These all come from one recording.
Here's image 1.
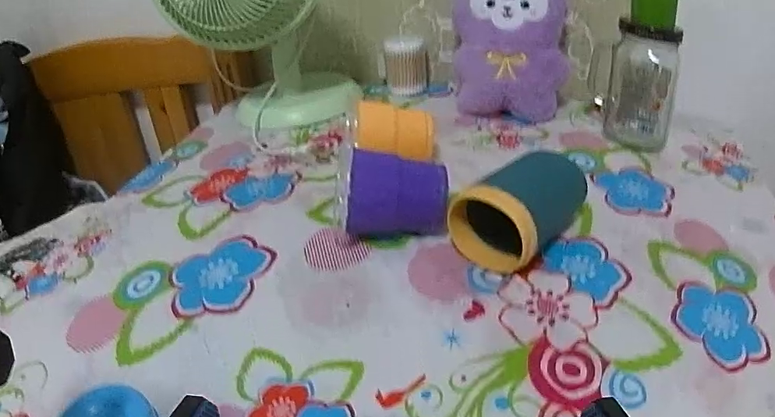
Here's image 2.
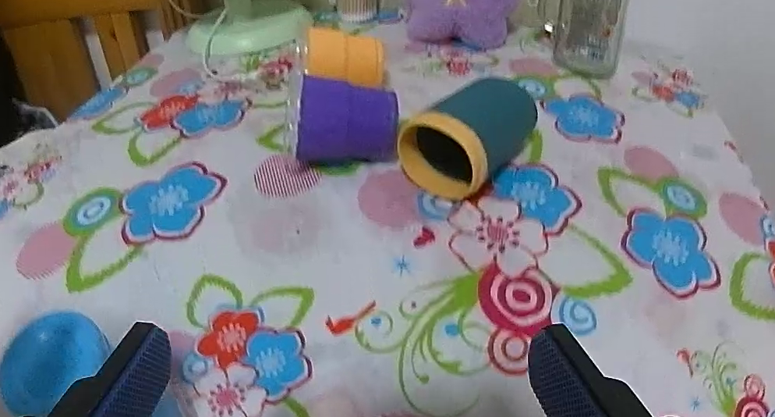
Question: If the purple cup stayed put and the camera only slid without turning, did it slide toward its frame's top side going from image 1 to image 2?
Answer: No.

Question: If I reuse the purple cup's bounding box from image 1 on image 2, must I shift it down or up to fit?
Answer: Up.

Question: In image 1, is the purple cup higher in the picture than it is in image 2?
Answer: No.

